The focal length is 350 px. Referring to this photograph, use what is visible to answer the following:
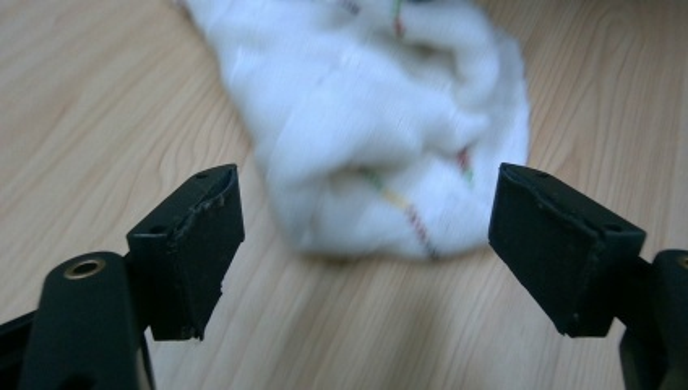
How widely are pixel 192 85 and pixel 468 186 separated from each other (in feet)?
0.481

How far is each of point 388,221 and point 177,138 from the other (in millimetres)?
109

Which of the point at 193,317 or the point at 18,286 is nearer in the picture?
the point at 193,317

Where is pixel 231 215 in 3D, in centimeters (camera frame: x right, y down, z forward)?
(-2.9, 0.5, 9.0)

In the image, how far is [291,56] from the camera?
15.1 centimetres

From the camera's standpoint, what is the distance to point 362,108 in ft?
0.435

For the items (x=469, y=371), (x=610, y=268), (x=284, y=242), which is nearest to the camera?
(x=610, y=268)

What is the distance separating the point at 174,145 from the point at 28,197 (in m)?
0.065

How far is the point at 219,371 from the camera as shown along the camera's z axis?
0.117m

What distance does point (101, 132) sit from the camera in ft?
0.558

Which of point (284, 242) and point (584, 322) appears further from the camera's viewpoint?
point (284, 242)

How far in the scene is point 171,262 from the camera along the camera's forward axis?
66 millimetres

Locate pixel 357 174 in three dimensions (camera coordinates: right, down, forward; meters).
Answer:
(0.005, -0.008, 0.130)

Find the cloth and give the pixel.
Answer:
(382, 122)

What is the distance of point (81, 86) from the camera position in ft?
0.610

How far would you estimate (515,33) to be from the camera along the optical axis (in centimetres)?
19.8

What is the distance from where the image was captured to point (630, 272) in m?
0.067

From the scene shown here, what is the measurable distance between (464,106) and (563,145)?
0.052 metres
